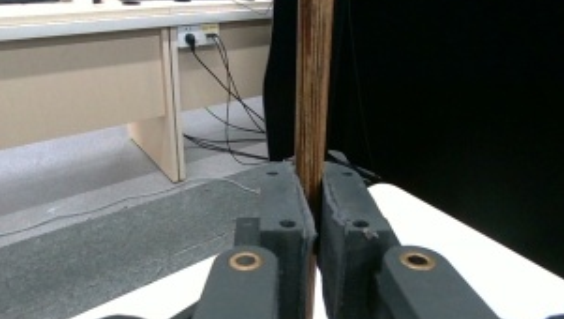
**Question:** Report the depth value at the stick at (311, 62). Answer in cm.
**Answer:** 9.0 cm

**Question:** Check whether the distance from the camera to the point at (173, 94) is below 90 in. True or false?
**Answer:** true

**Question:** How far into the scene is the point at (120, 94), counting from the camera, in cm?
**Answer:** 151.2 cm

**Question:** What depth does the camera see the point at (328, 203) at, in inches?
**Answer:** 3.5 in

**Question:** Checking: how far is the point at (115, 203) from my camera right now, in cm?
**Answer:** 167.0 cm

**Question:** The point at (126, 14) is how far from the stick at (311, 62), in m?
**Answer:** 1.475 m

